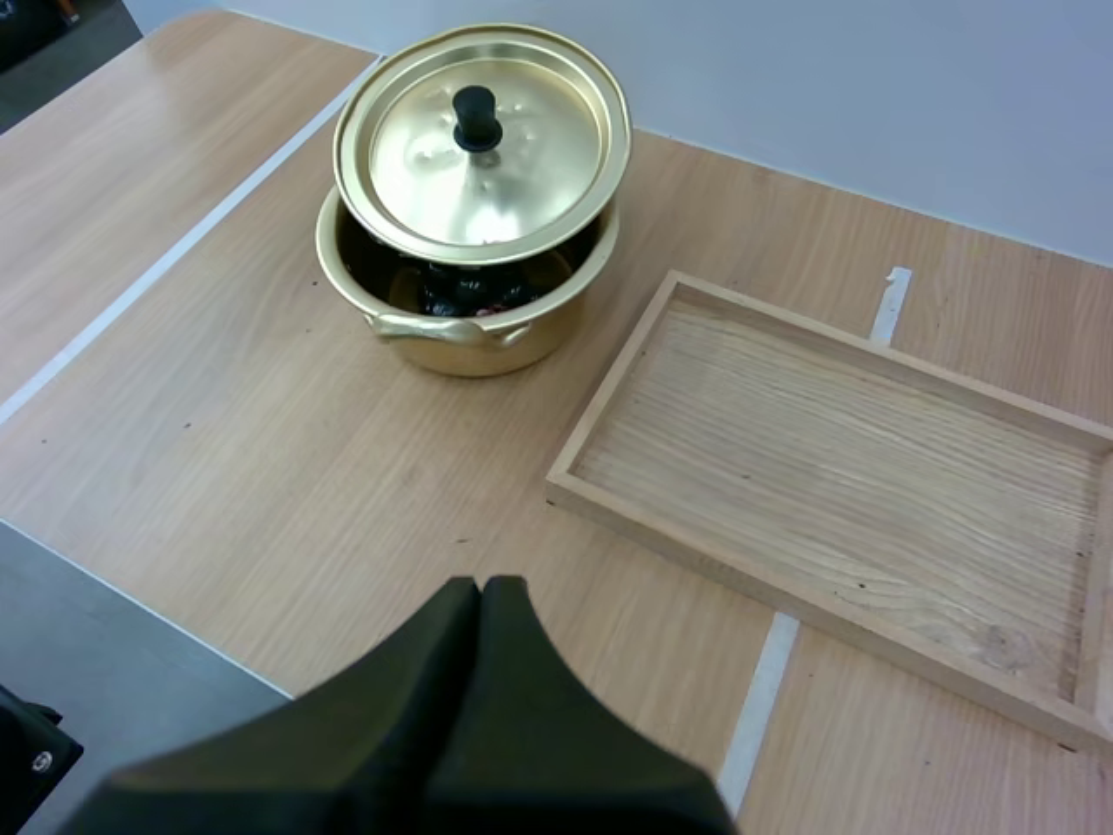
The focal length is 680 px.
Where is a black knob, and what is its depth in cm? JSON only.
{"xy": [477, 134], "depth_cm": 35.8}
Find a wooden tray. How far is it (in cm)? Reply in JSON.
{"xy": [913, 508], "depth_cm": 34.2}
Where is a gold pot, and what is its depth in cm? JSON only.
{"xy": [477, 347], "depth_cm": 34.2}
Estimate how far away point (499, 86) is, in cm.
37.9
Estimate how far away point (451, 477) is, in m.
0.367
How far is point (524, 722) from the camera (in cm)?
6.7
